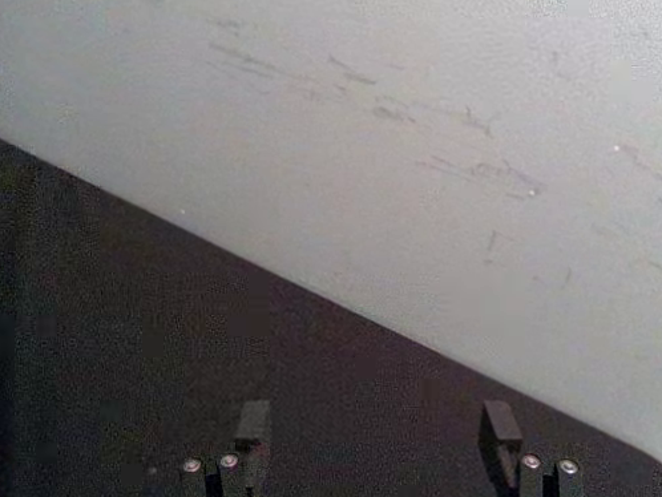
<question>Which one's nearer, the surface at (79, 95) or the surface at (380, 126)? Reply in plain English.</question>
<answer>In this photo, of the surface at (79, 95) and the surface at (380, 126), the one closer to the camera is the surface at (380, 126).</answer>
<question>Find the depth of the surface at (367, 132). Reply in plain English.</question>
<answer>The surface at (367, 132) appears at a camera distance of 400mm.</answer>
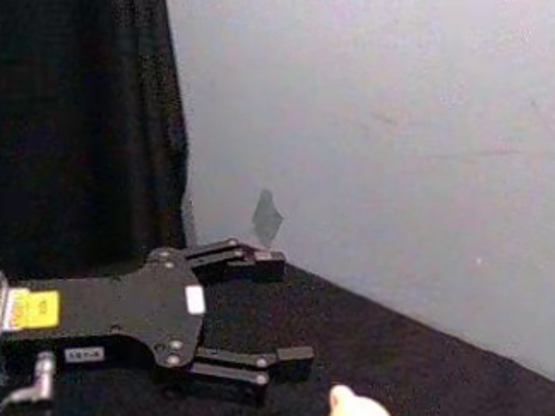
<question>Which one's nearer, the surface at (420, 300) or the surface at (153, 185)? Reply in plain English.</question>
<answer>In this photo, of the surface at (420, 300) and the surface at (153, 185), the one closer to the camera is the surface at (420, 300).</answer>
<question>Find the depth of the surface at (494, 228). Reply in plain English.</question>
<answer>The surface at (494, 228) appears at a camera distance of 531mm.</answer>
